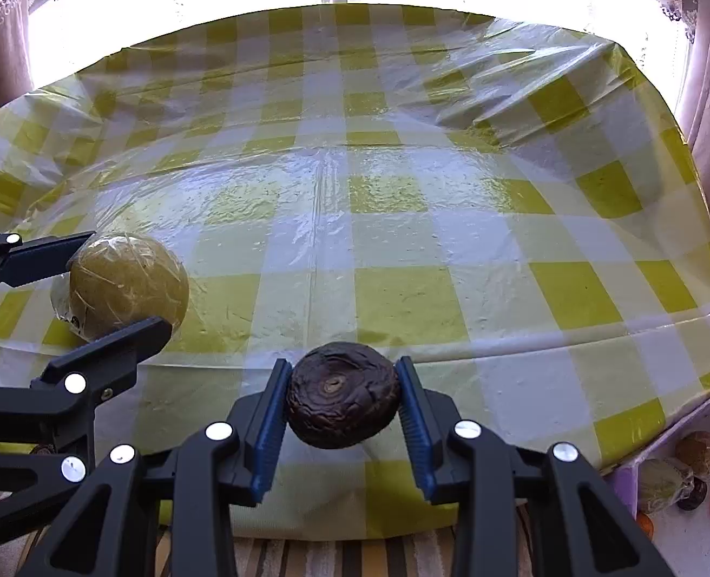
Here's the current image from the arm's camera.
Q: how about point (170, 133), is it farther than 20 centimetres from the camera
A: yes
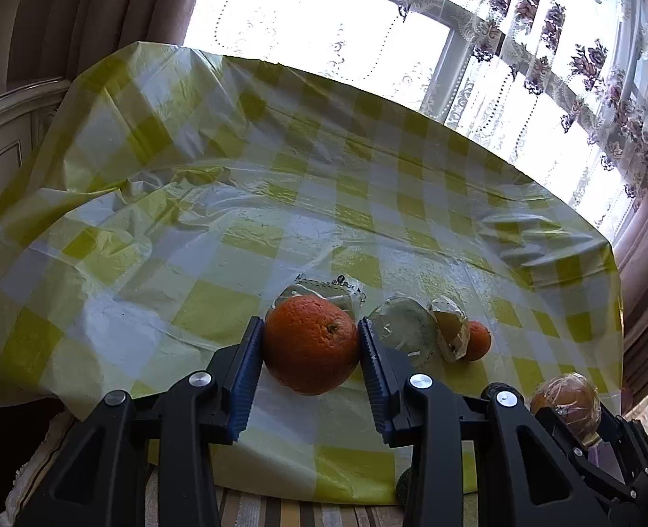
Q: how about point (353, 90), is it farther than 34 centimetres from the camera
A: yes
